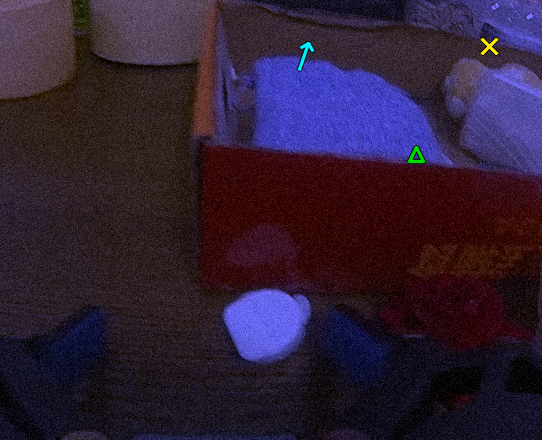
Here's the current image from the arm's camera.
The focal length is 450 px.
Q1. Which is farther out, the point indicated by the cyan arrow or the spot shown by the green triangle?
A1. the point indicated by the cyan arrow

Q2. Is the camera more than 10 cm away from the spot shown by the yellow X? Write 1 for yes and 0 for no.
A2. 1

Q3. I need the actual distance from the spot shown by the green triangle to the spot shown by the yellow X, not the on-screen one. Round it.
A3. 23 cm

